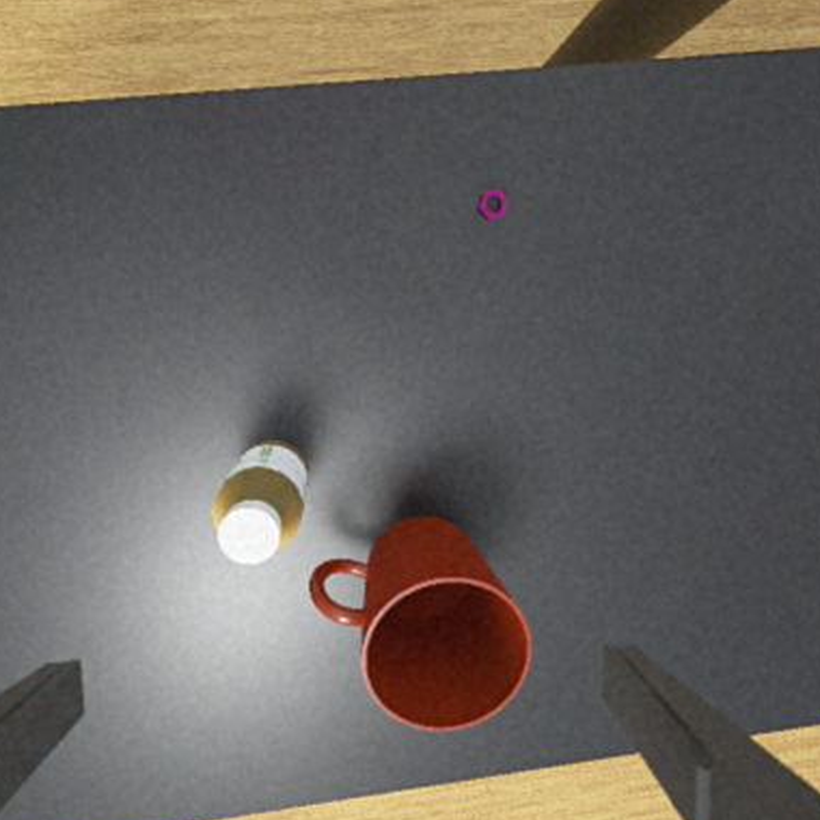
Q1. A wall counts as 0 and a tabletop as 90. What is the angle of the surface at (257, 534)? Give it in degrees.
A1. 90

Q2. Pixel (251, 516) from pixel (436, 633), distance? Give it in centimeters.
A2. 19

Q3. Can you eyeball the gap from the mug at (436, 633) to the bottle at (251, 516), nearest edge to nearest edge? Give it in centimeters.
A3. 3

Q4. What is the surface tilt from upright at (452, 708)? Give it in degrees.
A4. 2

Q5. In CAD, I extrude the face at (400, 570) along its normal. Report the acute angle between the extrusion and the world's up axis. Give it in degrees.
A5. 87

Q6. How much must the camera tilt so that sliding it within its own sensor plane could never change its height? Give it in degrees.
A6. 13

